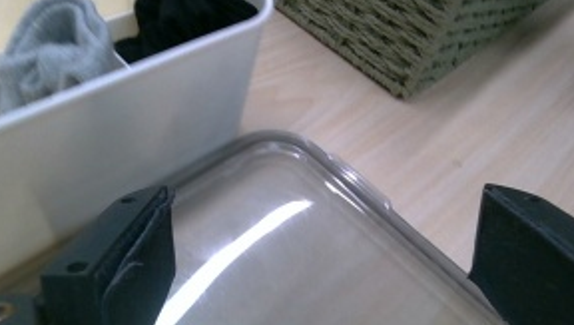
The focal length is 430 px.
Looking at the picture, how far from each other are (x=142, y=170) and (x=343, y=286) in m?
0.101

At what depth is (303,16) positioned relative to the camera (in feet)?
1.002

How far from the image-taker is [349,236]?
0.679 ft

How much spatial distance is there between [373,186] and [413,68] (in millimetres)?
81

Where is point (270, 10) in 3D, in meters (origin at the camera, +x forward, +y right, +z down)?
(0.178, -0.007, -0.061)

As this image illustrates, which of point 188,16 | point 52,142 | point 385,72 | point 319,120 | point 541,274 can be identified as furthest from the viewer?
point 385,72

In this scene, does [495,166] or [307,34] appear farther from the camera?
[307,34]

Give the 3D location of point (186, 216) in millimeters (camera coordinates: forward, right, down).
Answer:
(197, -46, 25)

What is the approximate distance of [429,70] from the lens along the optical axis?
27.4cm

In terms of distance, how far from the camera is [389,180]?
236mm

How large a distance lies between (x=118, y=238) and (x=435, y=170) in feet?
0.681

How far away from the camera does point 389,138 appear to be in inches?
10.10

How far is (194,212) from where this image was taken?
19.9cm

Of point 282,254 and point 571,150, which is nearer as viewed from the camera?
point 282,254

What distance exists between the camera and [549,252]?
74 millimetres

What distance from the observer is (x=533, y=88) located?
0.319m

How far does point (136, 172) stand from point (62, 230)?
37 millimetres
